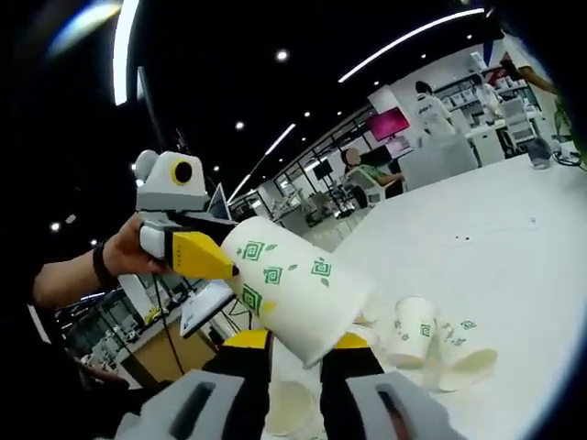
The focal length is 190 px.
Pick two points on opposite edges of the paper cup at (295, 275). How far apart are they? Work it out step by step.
Physical size ~ 5.1 cm
Edge pixels: (256, 315), (321, 250)
Apparent size = sqrt((321 - 256)**2 + (315 - 250)**2) = 92 px
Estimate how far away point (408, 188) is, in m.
0.897
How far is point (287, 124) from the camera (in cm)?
410.3
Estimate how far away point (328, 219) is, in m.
5.036
